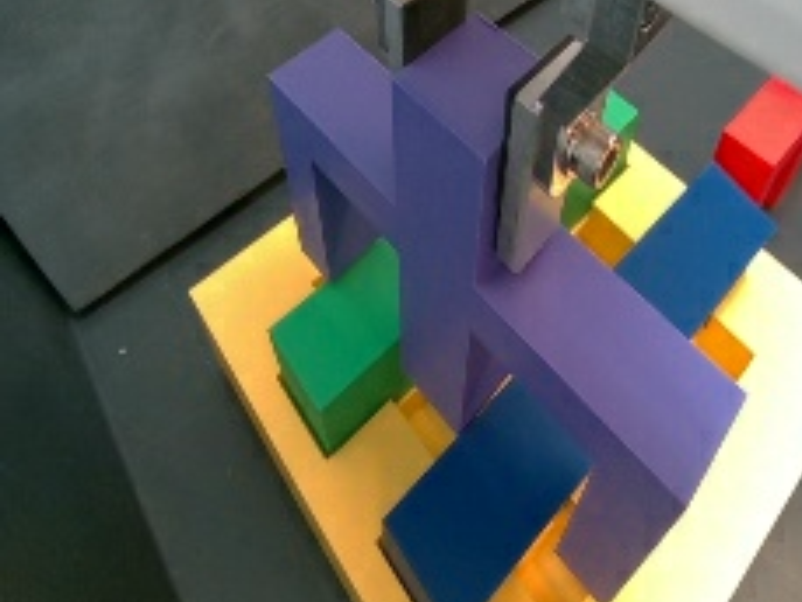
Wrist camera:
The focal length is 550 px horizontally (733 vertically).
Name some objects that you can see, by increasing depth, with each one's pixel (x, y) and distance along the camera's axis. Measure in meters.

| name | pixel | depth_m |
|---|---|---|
| green block | [337, 351] | 0.217 |
| blue block | [695, 253] | 0.239 |
| green block | [621, 117] | 0.281 |

